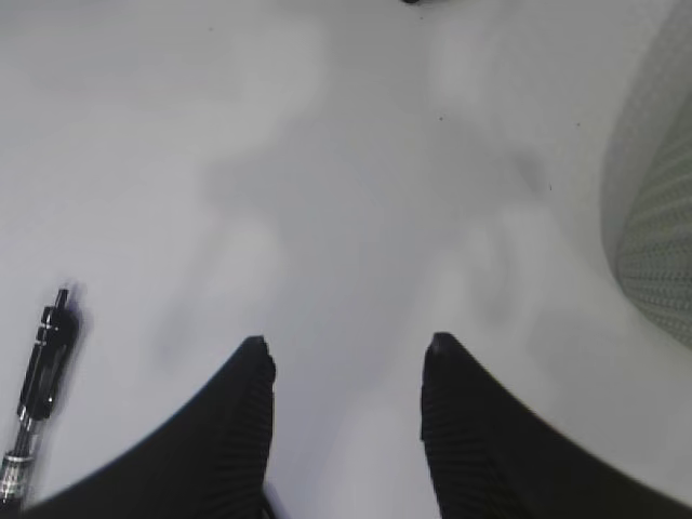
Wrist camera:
> Could you tell me how far to the left or right the pen at (56,335) is from the fingers (centimetres)?
left by 12.6 centimeters
> Tell me how much farther the gripper must advance to line up with the pen at (56,335). Report lengths in centimetres.
10.3 centimeters
